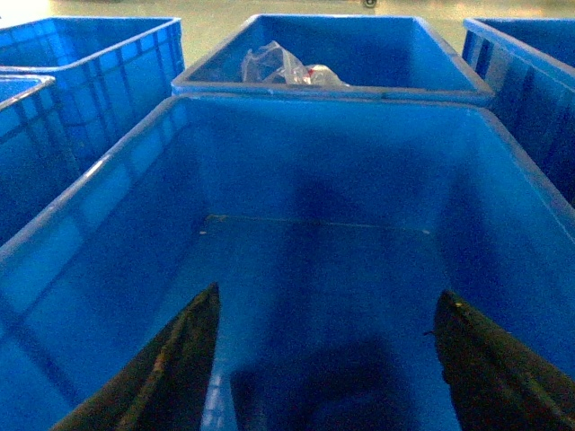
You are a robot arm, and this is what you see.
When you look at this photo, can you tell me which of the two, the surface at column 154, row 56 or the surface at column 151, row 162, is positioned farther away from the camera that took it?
The surface at column 154, row 56.
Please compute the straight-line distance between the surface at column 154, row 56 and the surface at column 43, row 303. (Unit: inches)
23.9 inches.
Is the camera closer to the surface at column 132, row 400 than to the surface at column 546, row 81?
Yes.
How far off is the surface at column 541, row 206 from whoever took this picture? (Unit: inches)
9.0 inches.
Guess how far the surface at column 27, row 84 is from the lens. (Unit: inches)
17.0 inches.
